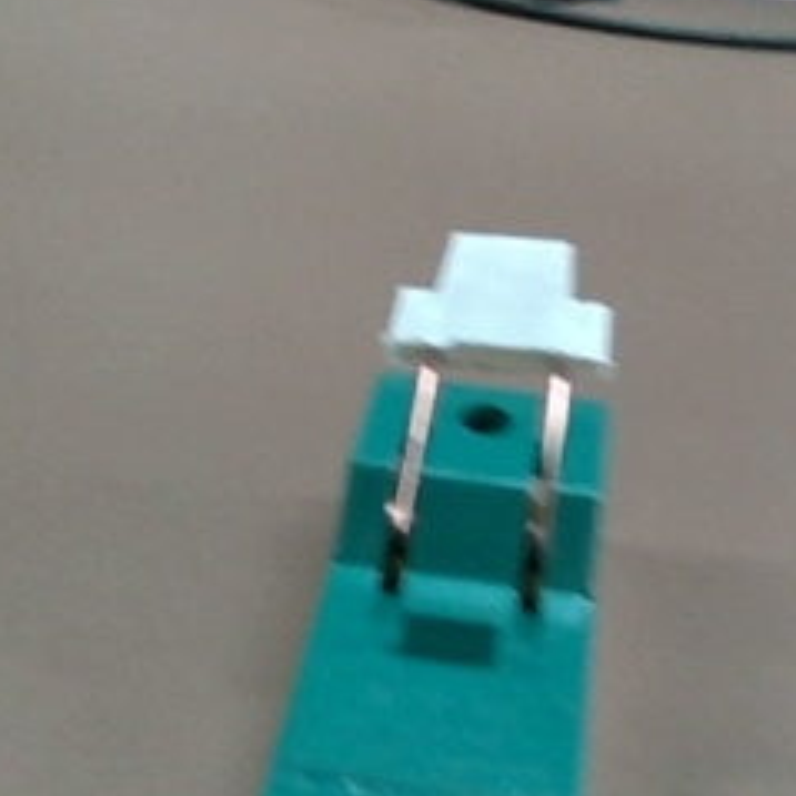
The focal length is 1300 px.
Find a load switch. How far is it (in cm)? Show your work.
Pixel: (431, 734)
Endpoints: (304, 655), (588, 687)
Size in the image = √((588 - 304)² + (687 - 655)²) = 286 px
True size ≈ 4.2 cm
Distance from the camera = focal length · true size / size in the image = 1300 · 4.2 / 286 = 19.1 cm
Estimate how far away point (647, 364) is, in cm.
32.2
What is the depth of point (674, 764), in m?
0.220
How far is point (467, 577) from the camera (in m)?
0.205
